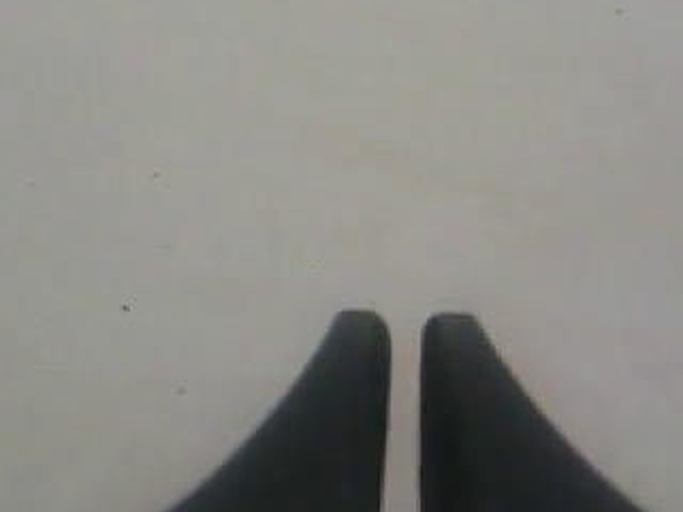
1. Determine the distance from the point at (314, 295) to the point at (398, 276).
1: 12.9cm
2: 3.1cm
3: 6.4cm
2
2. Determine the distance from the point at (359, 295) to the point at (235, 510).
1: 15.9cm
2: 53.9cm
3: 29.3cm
3
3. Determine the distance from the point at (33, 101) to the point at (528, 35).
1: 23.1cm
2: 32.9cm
1
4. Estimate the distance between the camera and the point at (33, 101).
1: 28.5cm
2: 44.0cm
2
